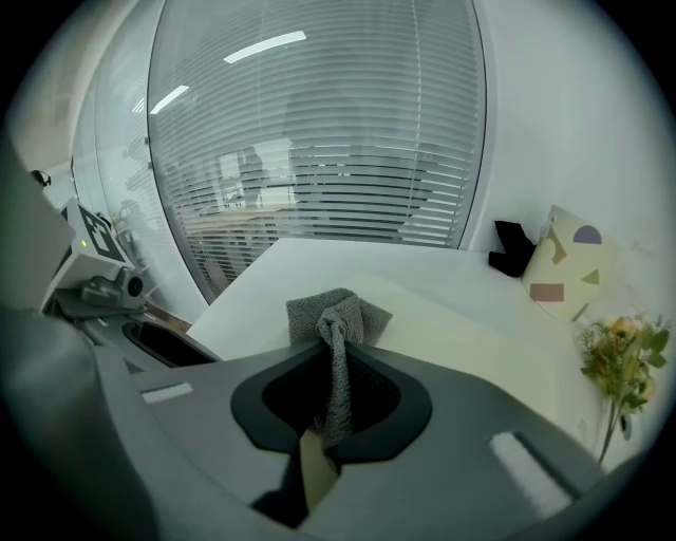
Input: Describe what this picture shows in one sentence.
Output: A fisheye view shows a grey gripper with a knotted grey fabric item at its opening, over a white table with flowers and a pale item with coloured shapes to the right, and a window with blinds behind.
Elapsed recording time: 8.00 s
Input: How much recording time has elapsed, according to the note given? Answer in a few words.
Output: 8.00 s
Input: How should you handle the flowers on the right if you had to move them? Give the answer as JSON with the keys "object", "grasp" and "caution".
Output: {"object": "flowers", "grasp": "hold gently by the stem", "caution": "avoid squeezing the blooms and leaves"}
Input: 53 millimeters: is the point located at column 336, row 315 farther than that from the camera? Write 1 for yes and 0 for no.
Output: 1
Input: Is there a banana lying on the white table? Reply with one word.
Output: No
